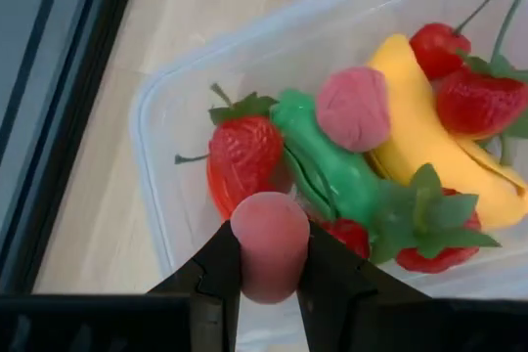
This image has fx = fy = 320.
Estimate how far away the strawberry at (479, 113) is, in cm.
10.8
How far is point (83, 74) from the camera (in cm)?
20.5
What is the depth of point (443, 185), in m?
0.121
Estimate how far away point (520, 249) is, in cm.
13.7
